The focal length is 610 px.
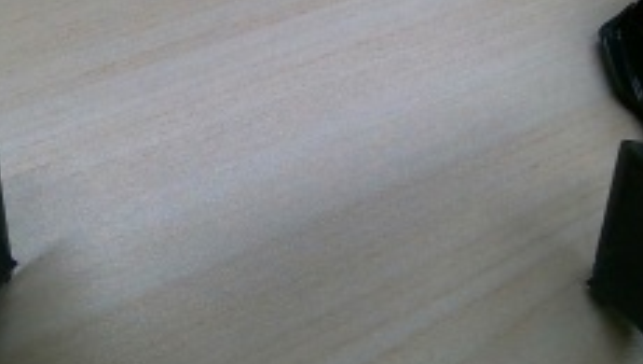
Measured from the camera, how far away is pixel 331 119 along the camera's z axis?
0.375 ft

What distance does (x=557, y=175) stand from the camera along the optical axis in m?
0.113

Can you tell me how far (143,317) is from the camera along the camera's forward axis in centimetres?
9.5

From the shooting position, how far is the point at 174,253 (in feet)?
0.330

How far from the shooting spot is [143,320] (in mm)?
95

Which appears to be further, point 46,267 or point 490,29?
point 490,29

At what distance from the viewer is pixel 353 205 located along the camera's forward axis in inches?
4.22

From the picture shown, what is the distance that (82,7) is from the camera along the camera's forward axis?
0.398ft

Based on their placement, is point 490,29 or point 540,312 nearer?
point 540,312

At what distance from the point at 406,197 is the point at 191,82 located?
4.6 cm

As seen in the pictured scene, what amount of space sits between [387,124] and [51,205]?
62 millimetres

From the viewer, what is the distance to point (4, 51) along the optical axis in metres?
0.115

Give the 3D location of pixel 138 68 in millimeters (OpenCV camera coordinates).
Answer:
(-36, -22, 116)

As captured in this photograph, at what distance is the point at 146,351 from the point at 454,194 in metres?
0.058

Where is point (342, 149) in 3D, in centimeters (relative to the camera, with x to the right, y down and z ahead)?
(0.3, -0.6, 11.2)

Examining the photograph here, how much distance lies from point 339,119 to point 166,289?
44 mm

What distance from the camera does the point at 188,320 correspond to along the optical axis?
0.315 feet

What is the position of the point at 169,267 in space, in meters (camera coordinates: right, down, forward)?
(-0.025, 0.014, 0.099)

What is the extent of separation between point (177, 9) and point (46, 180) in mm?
45

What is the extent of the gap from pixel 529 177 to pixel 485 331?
1.15 inches

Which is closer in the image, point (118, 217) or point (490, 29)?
point (118, 217)
